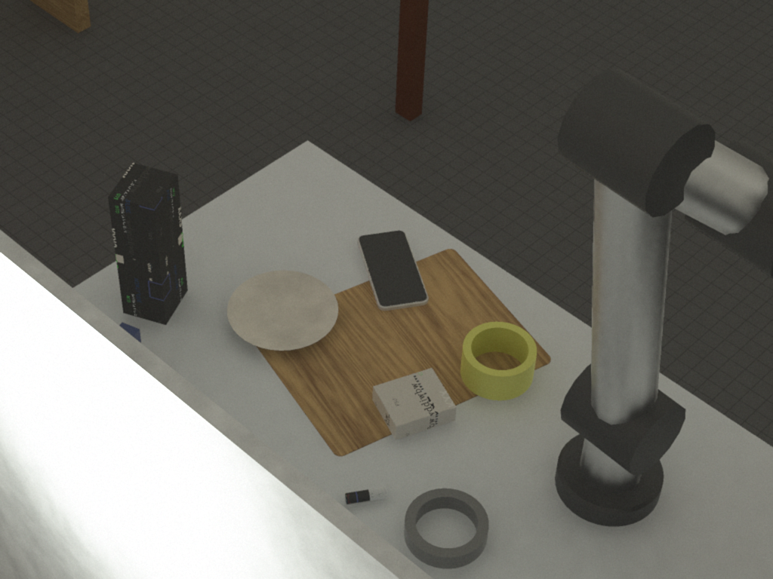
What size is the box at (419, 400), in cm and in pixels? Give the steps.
Real size ≈ 9.0 cm
Edge pixels: (380, 414), (446, 392)
Size in the image = √((446 − 380)² + (414 − 392)²) = 70 px
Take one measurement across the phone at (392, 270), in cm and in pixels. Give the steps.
Real size ≈ 7.2 cm
Edge pixels: (368, 278), (415, 263)
Size in the image = √((415 − 368)² + (278 − 263)²) = 49 px
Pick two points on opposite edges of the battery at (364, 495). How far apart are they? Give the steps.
Real size ≈ 5.2 cm
Edge pixels: (344, 499), (386, 492)
Size in the image = √((386 − 344)² + (499 − 492)²) = 43 px
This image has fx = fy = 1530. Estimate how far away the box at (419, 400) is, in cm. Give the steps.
Depth = focal length × real size / size in the image = 1530 × 9.0 / 70 = 196.7 cm
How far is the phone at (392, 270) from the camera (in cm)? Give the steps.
Depth = focal length × real size / size in the image = 1530 × 7.2 / 49 = 224.8 cm
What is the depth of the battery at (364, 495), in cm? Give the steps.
Depth = focal length × real size / size in the image = 1530 × 5.2 / 43 = 185.0 cm
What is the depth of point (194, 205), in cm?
332.2
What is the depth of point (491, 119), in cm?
356.0
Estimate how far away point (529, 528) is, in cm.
187.6
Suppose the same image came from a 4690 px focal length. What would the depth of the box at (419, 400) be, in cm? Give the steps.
Depth = focal length × real size / size in the image = 4690 × 9.0 / 70 = 603.0 cm
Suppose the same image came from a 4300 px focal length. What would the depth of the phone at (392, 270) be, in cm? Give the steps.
Depth = focal length × real size / size in the image = 4300 × 7.2 / 49 = 631.8 cm
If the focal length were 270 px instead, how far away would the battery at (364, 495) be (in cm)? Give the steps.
Depth = focal length × real size / size in the image = 270 × 5.2 / 43 = 32.7 cm
